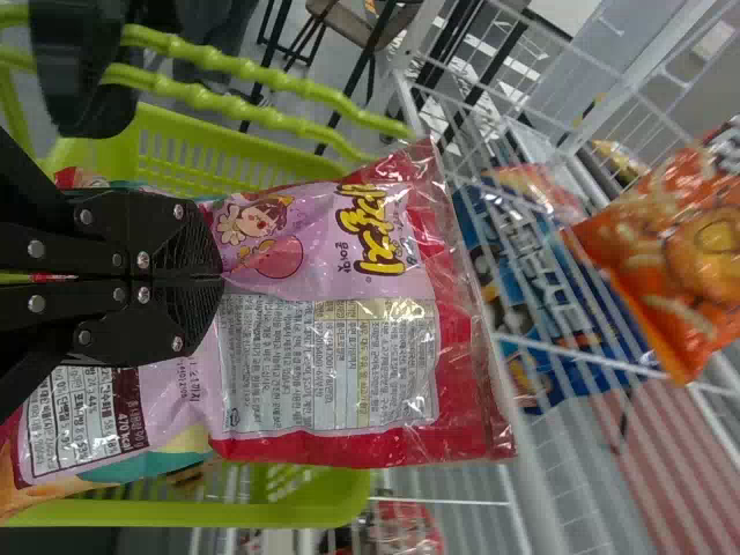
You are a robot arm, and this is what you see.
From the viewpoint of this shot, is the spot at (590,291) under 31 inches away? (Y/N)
Y
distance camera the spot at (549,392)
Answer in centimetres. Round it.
Close to 39 centimetres.
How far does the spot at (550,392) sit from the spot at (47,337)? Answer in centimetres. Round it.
Straight line: 38 centimetres.
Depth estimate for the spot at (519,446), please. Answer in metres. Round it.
Estimated at 0.20 metres.
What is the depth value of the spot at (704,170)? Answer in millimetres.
Close to 336 millimetres.
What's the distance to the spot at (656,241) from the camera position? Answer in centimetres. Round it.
Its depth is about 33 centimetres.
